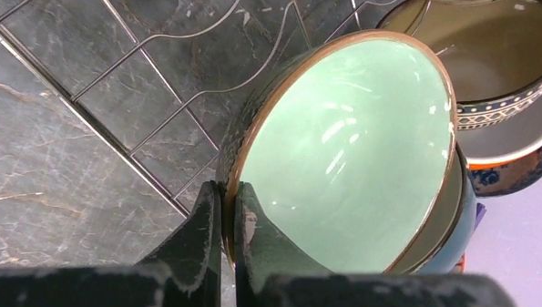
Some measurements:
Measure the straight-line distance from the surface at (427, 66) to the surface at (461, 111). 10 cm
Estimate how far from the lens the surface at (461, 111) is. 24 cm
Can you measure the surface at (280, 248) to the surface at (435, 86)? 11 cm
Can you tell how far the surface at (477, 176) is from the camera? 29 cm
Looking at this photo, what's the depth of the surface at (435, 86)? 17 cm
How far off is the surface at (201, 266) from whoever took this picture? 8 cm
